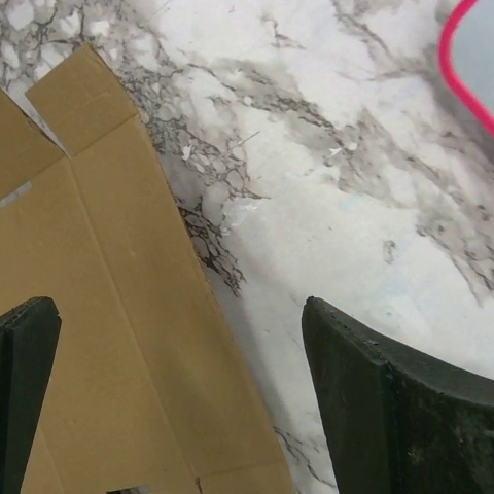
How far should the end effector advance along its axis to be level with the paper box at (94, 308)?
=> approximately 4.5 cm
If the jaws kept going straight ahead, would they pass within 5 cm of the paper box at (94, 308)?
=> no
